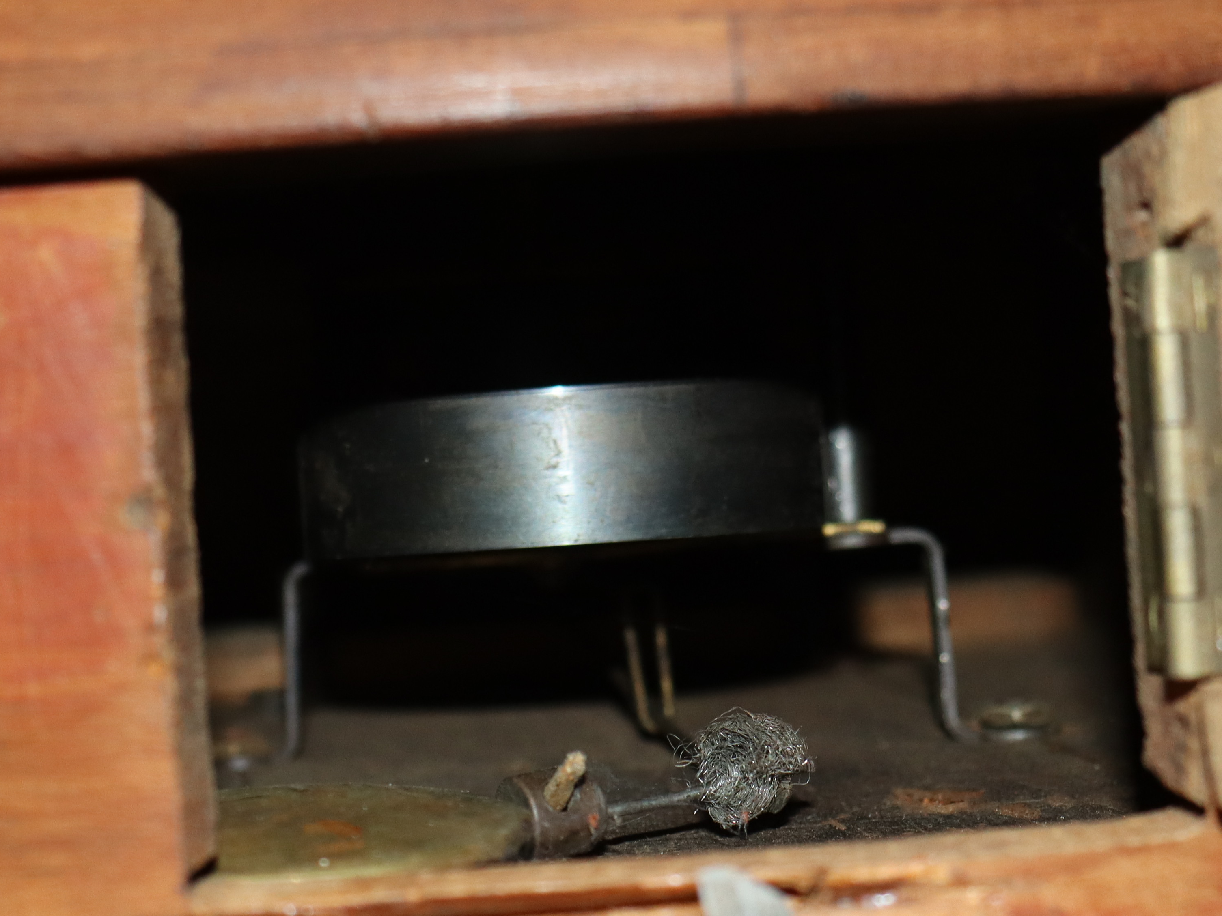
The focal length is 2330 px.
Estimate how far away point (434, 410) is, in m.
0.338
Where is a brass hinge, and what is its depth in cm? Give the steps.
Location: (1181, 461)
Endpoints: (1166, 252), (1195, 675)
Size in pixels = √((1195 - 1166)² + (675 - 252)²) = 424 px
Physical size ≈ 4.8 cm
Depth = focal length · physical size / size in pixels = 2330 · 4.8 / 424 = 26.4 cm
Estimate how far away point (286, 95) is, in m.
0.258
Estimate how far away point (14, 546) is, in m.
0.264
